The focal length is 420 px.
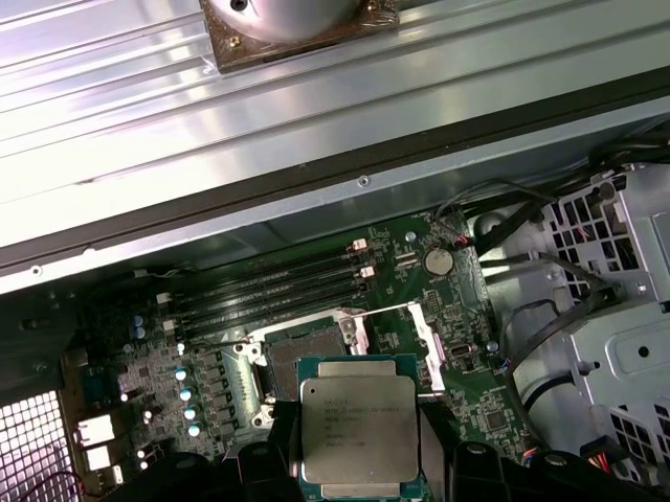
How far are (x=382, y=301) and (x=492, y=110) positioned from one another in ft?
0.584

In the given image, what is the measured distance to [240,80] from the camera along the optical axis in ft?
1.118

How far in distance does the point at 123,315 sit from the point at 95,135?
0.152 metres

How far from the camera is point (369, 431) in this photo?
149 millimetres

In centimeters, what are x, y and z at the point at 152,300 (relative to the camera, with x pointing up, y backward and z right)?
(-3.3, -31.3, -13.9)

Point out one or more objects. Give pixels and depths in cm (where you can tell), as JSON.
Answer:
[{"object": "socket", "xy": [296, 348], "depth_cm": 30.5}, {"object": "cpu", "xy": [358, 419], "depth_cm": 15.0}, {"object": "coin battery", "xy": [439, 260], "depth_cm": 30.7}, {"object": "cover", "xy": [424, 350]}]

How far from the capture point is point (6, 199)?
0.336m

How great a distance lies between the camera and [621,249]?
9.69 inches

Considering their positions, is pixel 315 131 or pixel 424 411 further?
pixel 315 131

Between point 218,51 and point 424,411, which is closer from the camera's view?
point 424,411

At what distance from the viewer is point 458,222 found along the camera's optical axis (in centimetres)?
31.4

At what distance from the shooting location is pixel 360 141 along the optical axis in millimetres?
332

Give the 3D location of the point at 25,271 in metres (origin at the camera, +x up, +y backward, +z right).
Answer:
(-0.006, -0.166, -0.126)

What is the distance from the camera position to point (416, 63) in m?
0.336

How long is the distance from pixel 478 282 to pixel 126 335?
0.884 ft

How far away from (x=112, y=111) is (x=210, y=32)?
0.343ft

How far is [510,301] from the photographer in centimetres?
32.1

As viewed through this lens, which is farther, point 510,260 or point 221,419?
point 510,260
